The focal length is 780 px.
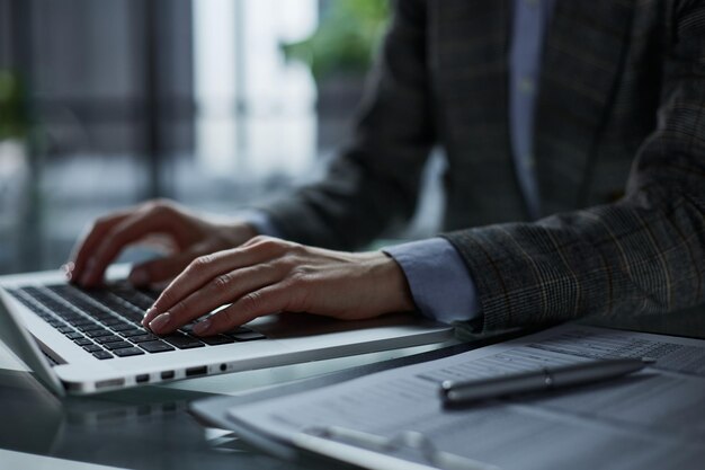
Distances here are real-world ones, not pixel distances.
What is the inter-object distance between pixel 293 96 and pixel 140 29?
1.11m

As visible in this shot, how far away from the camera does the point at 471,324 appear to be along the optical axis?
0.66 metres

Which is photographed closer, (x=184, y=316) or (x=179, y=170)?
(x=184, y=316)

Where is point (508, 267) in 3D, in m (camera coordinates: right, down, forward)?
(0.13, 0.03, 0.65)

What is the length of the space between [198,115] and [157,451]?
18.2 ft

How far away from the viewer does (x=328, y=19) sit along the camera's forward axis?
2.99m

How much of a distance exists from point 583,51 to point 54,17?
6.48 metres

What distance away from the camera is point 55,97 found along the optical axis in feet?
19.6

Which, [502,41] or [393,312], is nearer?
[393,312]

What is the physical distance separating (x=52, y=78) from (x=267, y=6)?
2518 millimetres

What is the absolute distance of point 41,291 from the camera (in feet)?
2.74

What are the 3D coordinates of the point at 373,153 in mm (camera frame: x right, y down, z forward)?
(32, -126, 1215)

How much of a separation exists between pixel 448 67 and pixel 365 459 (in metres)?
0.89

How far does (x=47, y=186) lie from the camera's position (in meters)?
3.66

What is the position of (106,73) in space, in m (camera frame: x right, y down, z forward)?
(-2.10, -1.37, 6.70)

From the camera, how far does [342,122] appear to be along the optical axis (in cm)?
566

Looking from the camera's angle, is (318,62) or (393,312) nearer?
(393,312)

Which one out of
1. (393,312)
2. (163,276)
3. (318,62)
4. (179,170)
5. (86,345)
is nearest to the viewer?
(86,345)

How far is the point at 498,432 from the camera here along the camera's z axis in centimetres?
41

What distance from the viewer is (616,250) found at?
0.68 m

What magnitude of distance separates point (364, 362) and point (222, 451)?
0.50 feet

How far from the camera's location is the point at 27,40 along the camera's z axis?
491cm

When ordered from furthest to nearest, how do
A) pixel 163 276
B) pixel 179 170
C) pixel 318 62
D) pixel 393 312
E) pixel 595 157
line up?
1. pixel 179 170
2. pixel 318 62
3. pixel 595 157
4. pixel 163 276
5. pixel 393 312
